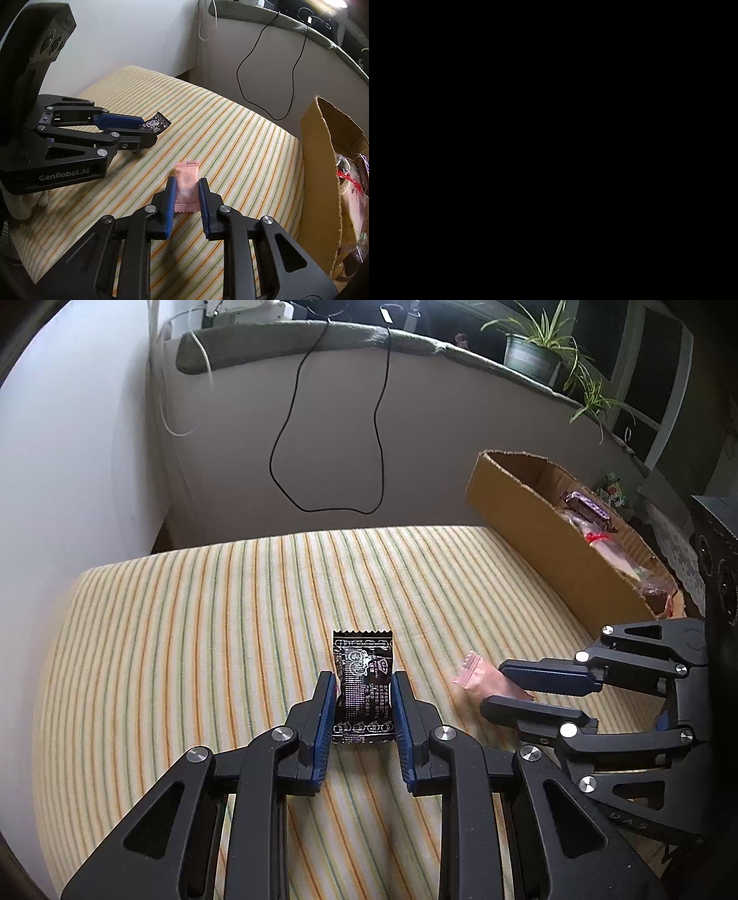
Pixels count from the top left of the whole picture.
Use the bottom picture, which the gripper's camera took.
In the real scene, the spot at pixel (411, 567) and the black packet seen at (363, 686) are separated by 10.9 centimetres, point to point.
The black packet seen at (363, 686) sits 11.7 centimetres from the camera.
The distance from the spot at pixel (281, 638) to the spot at pixel (189, 716) is 6.6 centimetres.
